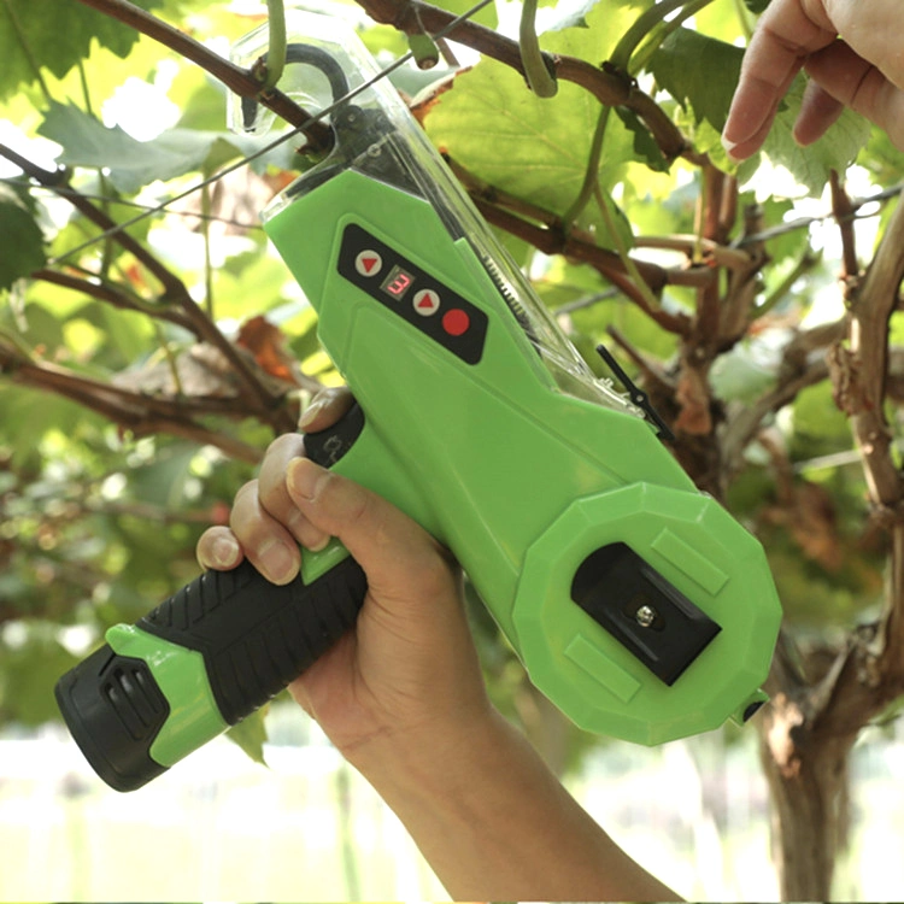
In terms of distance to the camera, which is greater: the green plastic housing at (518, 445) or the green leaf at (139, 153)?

the green leaf

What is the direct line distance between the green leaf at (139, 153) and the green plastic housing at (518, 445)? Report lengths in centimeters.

about 23.7 centimeters

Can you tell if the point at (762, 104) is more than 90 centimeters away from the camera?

no

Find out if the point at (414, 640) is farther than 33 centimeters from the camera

yes

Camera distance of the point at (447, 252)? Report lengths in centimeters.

about 55.4 centimeters

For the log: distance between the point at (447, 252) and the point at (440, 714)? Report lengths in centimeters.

about 19.2 centimeters

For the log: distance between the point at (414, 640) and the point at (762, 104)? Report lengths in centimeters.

about 23.9 centimeters

